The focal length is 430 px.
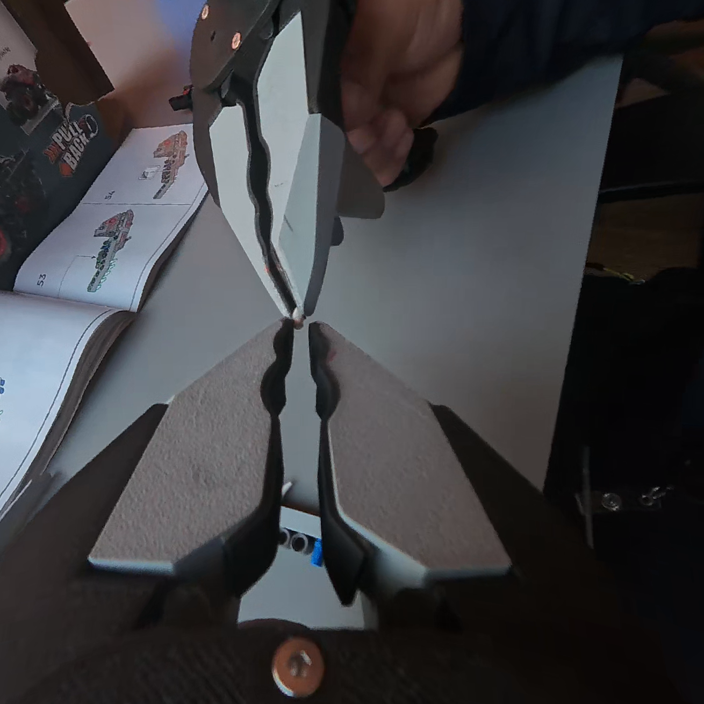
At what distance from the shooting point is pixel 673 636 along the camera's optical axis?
245mm

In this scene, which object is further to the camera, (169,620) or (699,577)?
(699,577)

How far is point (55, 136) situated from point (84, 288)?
139 mm

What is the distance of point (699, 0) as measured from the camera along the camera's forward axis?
0.904 feet

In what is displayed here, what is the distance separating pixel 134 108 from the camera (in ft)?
1.349

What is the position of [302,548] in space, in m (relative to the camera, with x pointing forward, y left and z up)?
(0.173, 0.022, -0.081)

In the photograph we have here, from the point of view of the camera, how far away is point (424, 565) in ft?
0.213

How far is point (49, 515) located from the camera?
0.213 ft

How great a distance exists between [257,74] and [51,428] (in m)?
0.205

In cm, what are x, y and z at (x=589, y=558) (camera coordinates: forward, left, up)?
(6.9, -3.5, -3.1)

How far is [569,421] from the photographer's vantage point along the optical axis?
310mm

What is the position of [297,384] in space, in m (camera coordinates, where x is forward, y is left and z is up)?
(0.218, 0.030, -0.017)

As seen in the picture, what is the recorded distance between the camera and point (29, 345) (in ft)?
0.806

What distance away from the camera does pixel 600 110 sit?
27.5 centimetres

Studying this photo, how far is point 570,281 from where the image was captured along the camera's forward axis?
0.722 feet

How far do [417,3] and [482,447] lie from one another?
195 mm

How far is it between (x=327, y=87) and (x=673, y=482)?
253 mm

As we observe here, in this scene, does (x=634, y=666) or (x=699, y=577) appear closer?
(x=634, y=666)

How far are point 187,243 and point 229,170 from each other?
0.135 m

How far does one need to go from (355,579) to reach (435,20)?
22.8 cm
